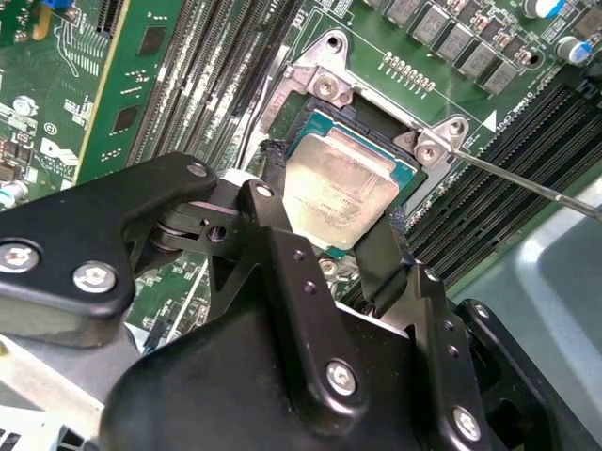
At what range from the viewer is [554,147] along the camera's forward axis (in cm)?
14.4

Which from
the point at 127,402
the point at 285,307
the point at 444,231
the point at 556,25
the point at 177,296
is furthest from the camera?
the point at 177,296

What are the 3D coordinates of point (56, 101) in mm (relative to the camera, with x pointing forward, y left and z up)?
(146, 96, 48)

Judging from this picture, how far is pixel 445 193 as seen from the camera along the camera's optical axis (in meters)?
0.16

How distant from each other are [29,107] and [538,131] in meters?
0.20

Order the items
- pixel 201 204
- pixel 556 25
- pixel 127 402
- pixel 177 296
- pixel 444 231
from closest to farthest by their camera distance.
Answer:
1. pixel 127 402
2. pixel 201 204
3. pixel 556 25
4. pixel 444 231
5. pixel 177 296

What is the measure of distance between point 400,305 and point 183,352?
72 mm

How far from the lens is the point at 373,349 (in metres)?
0.08

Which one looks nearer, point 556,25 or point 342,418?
point 342,418

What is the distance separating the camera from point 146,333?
220 mm

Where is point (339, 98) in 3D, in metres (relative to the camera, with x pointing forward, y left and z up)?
(0.136, -0.014, 0.046)

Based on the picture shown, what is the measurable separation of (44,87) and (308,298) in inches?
5.50

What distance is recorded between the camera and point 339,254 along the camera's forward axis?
16.4cm

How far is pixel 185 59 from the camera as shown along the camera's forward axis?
13.1 cm

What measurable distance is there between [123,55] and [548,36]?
136 mm

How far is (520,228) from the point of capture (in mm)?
164

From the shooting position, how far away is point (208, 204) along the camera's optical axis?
0.10 metres

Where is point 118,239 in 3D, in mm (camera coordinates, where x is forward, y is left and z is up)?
(70, 34, -3)

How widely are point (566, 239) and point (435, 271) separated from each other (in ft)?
0.18

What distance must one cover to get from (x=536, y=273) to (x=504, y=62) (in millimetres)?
90

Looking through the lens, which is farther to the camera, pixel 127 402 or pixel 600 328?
pixel 600 328

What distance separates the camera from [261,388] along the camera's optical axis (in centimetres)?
6.1
